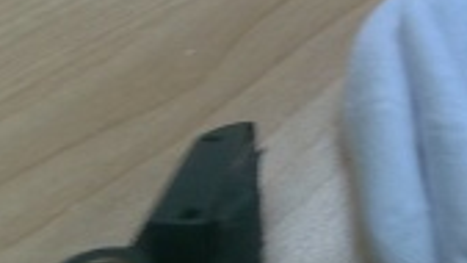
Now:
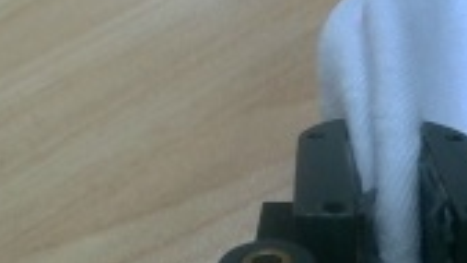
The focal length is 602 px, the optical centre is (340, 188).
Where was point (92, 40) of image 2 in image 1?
out of view
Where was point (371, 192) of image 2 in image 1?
moved
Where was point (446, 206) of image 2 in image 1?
on the gripper
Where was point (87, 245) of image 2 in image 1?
out of view
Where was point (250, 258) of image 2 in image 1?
on the gripper
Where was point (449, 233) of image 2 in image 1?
on the gripper
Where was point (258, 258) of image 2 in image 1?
on the gripper
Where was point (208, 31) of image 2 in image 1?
out of view
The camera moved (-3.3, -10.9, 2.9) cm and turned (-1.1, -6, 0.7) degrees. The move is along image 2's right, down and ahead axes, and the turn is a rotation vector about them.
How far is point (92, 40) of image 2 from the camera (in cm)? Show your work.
In image 1: out of view, so can't triangulate
Estimated depth ~ 15.4 cm
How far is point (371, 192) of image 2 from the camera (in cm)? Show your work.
In image 1: it moved, so can't triangulate
Estimated depth ~ 10.1 cm
